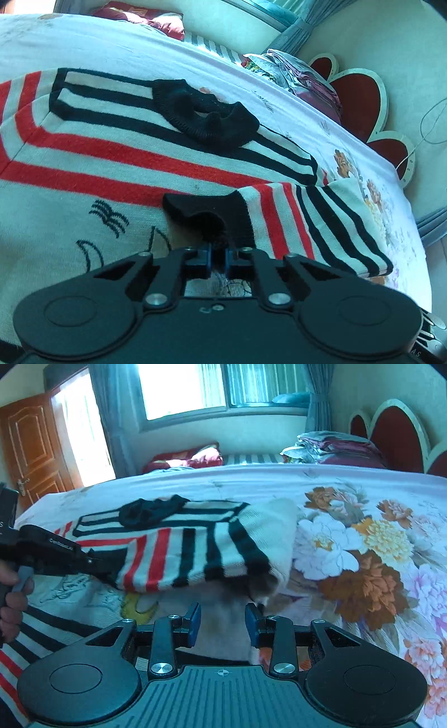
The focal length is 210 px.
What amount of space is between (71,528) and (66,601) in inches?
9.99

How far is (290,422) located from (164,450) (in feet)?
4.037

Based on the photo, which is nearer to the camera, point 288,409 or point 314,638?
point 314,638

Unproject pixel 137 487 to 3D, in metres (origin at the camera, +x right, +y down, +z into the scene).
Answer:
(-0.245, -0.198, 0.535)

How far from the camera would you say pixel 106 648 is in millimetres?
61

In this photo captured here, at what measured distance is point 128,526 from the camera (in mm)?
373

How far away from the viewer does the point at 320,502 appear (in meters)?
0.368

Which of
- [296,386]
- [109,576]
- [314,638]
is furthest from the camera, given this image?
[296,386]

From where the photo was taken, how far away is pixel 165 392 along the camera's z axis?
5.051 feet

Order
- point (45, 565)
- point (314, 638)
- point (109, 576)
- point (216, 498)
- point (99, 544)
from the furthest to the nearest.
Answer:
1. point (216, 498)
2. point (99, 544)
3. point (109, 576)
4. point (45, 565)
5. point (314, 638)

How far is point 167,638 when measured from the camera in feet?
0.242

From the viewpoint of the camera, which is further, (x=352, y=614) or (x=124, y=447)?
(x=124, y=447)

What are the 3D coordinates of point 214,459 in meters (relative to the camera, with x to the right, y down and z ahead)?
(-0.067, -0.706, 1.392)

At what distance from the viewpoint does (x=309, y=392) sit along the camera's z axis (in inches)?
50.55

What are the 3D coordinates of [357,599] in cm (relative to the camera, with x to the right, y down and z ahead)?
(15.1, 4.7, 19.7)

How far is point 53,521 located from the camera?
0.473 metres

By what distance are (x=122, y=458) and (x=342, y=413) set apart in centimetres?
214.8

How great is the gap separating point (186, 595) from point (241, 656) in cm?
9.2

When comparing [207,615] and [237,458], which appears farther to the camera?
[237,458]

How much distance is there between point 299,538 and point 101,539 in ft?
1.151

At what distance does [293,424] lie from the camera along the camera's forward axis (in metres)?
1.557

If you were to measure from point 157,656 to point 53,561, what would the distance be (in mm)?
196

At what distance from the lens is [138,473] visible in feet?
6.196
